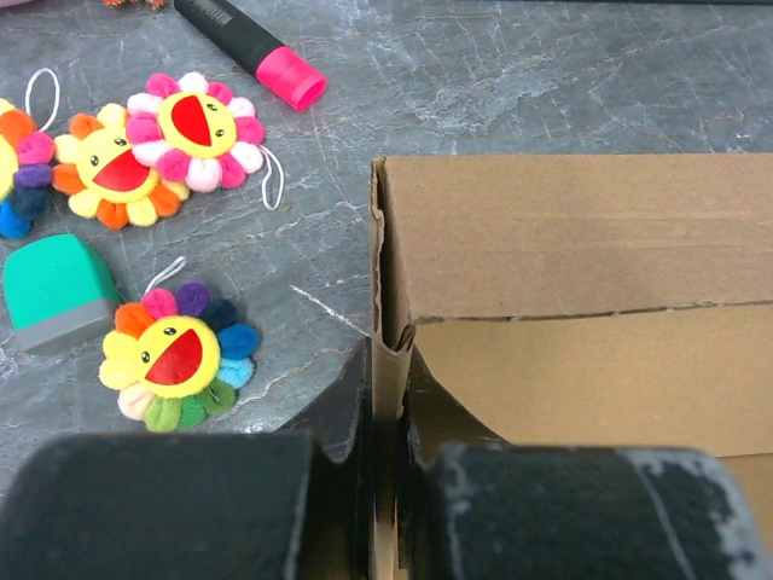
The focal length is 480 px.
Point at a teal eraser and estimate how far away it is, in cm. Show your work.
Location: (63, 301)
Edge pixels: (40, 241), (77, 343)
Size in pixels = sqrt((77 - 40)**2 + (343 - 241)**2) = 109 px
Real size ~ 5.4 cm
Distance = focal length * real size / size in pixels = 480 * 5.4 / 109 = 23.8 cm
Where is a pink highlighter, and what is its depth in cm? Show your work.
Location: (237, 35)
Edge pixels: (236, 61), (263, 29)
Size in pixels = sqrt((263 - 236)**2 + (61 - 29)**2) = 42 px
Real size ~ 2.4 cm
Distance = focal length * real size / size in pixels = 480 * 2.4 / 42 = 27.4 cm
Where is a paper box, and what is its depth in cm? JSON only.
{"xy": [583, 296], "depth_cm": 8.0}
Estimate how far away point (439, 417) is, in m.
0.087
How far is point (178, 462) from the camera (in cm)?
3.4
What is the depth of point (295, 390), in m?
0.245
